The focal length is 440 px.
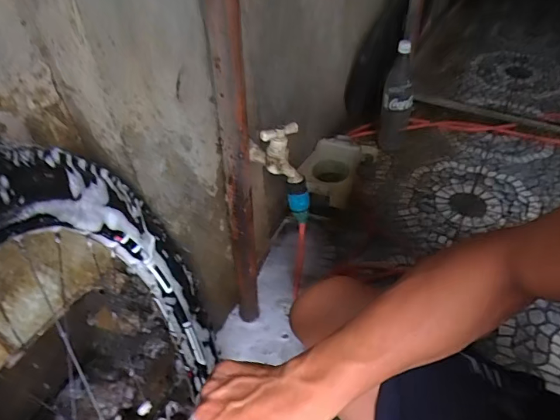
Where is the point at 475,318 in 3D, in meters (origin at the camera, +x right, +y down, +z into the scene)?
(0.171, 0.095, 0.383)

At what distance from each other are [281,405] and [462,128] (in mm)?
1291

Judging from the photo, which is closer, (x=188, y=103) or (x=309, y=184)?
(x=188, y=103)

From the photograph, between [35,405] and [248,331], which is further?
[248,331]

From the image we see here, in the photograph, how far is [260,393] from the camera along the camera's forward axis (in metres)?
0.369

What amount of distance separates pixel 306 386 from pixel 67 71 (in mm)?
425

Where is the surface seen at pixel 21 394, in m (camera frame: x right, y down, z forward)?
(-0.368, 0.262, 0.622)

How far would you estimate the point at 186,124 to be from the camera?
0.629 m

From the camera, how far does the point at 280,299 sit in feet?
3.215

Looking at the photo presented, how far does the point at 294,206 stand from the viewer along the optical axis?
69.3 centimetres

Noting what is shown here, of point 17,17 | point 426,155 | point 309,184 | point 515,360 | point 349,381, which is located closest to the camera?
point 349,381

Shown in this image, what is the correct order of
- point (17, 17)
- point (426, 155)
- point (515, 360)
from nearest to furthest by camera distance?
point (17, 17), point (515, 360), point (426, 155)

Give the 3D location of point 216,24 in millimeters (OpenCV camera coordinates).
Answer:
(-76, -220, 521)

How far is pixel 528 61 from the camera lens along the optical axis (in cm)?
170.5

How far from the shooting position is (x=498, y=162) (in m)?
1.279

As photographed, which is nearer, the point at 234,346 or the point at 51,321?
the point at 51,321

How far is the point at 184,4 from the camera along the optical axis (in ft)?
1.780

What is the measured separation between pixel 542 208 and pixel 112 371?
3.530ft

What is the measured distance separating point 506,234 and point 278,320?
618 millimetres

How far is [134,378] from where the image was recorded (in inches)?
27.58

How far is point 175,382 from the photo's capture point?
2.813 ft

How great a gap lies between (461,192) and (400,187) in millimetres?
164

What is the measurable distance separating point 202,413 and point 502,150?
1259 mm
